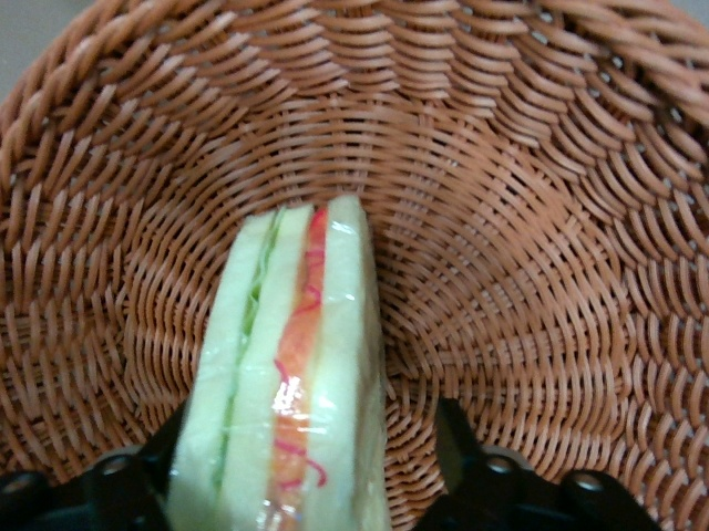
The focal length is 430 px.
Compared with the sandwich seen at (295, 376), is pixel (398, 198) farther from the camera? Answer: Yes
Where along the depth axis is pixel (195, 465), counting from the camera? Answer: 111 mm
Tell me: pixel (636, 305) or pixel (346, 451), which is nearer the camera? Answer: Pixel (346, 451)
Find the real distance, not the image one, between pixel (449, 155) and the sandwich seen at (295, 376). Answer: 93 mm
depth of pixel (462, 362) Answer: 170 mm
